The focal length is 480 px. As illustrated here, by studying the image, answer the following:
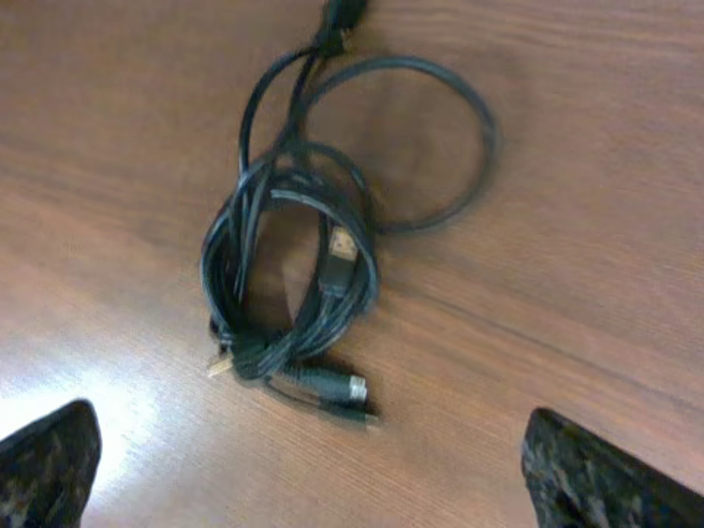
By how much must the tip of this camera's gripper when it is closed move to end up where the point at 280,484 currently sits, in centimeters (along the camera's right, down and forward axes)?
(-3.1, 8.6, 16.2)

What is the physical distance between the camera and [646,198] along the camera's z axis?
8.94 inches

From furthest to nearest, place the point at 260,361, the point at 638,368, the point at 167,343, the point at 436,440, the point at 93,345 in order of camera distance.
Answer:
the point at 93,345 > the point at 167,343 > the point at 260,361 > the point at 436,440 > the point at 638,368

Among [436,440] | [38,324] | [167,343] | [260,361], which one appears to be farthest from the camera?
[38,324]

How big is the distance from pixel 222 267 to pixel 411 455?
0.473ft

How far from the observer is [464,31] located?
0.896 ft

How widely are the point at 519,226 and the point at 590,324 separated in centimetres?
5.6

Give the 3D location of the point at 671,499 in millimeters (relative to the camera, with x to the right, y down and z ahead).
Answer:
(41, 30, 64)

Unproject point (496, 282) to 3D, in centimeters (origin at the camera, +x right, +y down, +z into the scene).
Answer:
(7.1, 0.9, 24.1)

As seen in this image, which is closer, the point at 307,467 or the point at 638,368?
the point at 638,368

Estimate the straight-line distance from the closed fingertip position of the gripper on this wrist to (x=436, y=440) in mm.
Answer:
158

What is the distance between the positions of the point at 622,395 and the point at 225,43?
1.053 feet

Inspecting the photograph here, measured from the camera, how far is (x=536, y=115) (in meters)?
0.25

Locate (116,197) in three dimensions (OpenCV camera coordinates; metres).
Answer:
(-0.175, -0.049, 0.339)

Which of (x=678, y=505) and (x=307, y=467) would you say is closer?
(x=678, y=505)

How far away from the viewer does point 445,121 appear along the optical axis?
0.27m

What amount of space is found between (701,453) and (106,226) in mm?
364

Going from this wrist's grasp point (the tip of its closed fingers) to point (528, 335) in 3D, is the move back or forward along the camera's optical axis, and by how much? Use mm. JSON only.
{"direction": "forward", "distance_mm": 137}

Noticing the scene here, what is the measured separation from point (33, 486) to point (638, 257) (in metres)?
0.24

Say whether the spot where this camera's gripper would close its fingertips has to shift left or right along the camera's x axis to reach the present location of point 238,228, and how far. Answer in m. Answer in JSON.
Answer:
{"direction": "left", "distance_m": 0.057}

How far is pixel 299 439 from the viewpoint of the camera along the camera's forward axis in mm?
258

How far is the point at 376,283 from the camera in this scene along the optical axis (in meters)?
0.25

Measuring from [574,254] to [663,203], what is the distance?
0.04 meters

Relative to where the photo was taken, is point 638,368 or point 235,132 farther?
point 235,132

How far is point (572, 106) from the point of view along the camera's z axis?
0.25m

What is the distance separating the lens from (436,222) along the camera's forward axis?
0.26 m

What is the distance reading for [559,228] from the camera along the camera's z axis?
23.7 centimetres
